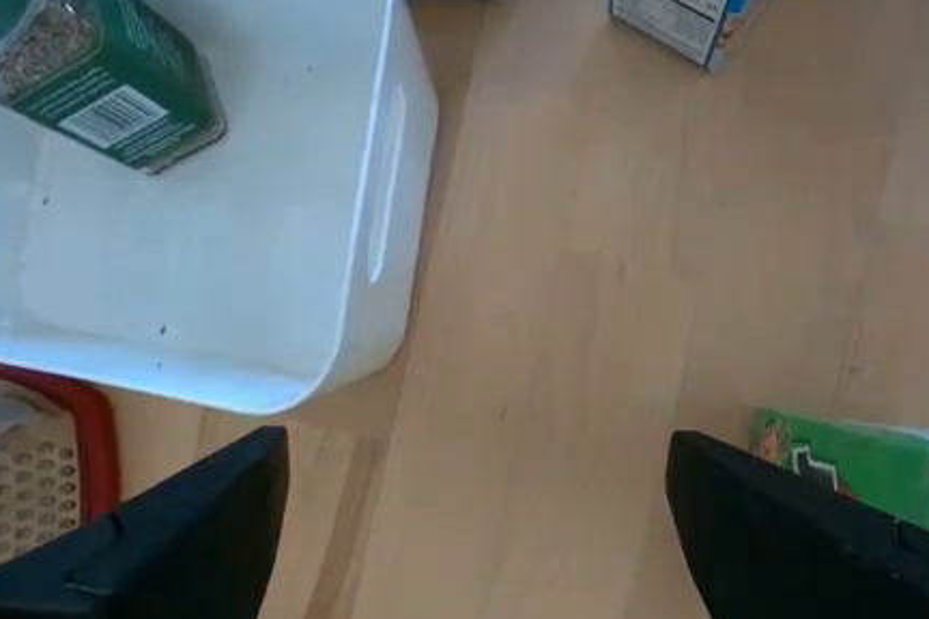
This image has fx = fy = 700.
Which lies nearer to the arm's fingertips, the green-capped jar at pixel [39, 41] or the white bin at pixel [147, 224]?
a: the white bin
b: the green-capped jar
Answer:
b: the green-capped jar
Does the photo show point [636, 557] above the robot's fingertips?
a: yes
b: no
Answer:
b: no
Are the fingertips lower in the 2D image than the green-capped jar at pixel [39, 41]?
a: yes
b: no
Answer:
a: yes
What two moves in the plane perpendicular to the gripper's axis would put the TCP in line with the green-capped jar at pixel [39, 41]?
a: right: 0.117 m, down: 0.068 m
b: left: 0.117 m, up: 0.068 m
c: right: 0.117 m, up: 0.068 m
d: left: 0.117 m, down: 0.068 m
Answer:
b: left: 0.117 m, up: 0.068 m
